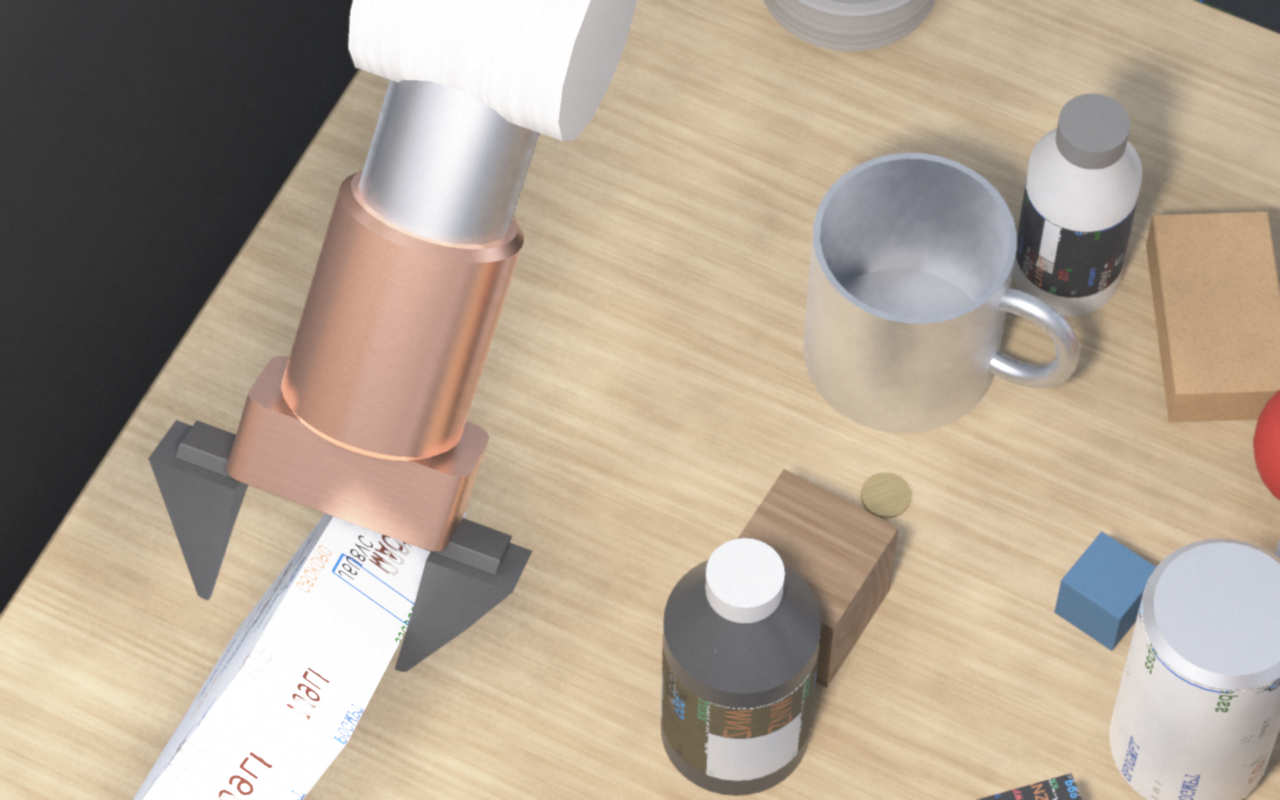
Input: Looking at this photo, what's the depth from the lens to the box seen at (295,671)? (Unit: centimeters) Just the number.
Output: 122
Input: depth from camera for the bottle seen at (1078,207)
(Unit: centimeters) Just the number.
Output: 164
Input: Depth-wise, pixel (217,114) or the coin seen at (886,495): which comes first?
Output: coin seen at (886,495)
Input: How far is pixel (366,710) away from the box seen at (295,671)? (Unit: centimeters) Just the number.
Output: 40
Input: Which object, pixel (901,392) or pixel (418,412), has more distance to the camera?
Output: pixel (901,392)
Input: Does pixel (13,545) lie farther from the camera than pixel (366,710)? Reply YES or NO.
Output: YES
